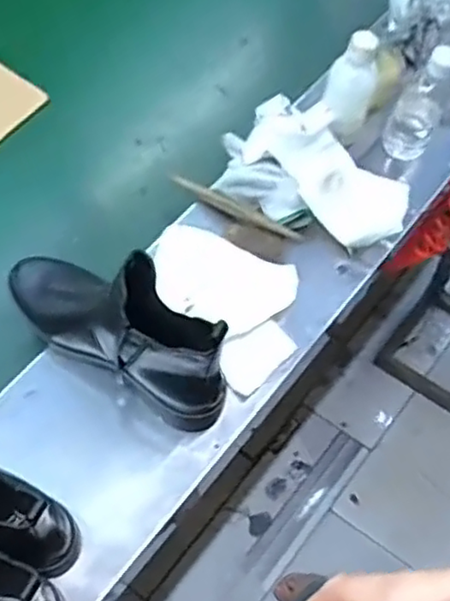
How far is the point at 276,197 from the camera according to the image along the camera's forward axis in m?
0.850

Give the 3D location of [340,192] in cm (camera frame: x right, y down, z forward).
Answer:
(13.6, -11.9, 84.1)

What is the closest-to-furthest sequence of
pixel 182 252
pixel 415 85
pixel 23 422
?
1. pixel 23 422
2. pixel 182 252
3. pixel 415 85

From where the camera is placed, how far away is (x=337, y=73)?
0.881 m

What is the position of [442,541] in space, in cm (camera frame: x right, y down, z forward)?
(50.9, 56.1, 145.5)

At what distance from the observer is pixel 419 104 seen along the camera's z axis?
0.917 meters

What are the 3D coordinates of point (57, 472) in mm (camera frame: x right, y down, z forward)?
(-180, 184, 664)

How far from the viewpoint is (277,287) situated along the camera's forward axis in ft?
2.527

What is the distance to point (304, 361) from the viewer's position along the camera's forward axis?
0.776 metres

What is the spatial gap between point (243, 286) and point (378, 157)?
0.324m

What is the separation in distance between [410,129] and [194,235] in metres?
0.329

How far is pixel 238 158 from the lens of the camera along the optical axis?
35.19 inches

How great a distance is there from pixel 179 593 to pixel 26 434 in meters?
0.815

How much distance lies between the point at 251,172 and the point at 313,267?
139 millimetres

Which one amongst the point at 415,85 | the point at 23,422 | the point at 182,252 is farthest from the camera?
the point at 415,85

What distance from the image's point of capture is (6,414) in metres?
0.676

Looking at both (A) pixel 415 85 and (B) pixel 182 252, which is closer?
(B) pixel 182 252

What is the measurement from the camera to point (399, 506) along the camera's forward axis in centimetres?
149.2

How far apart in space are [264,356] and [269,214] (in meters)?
0.190

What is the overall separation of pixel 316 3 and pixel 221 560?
1.722 m

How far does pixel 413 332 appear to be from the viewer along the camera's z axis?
1.743 metres
